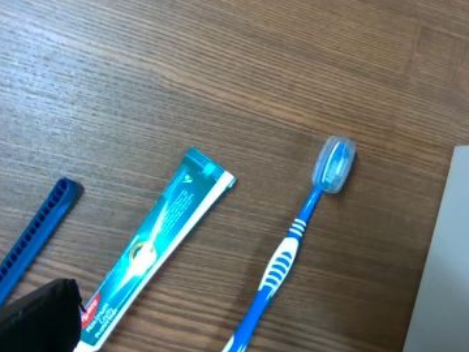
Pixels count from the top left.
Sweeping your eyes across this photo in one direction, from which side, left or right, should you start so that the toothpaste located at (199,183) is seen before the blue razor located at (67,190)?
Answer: Right.
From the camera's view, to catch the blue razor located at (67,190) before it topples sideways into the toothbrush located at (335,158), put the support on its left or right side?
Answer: Right.
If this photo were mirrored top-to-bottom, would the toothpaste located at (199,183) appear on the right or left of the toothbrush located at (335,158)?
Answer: Left.
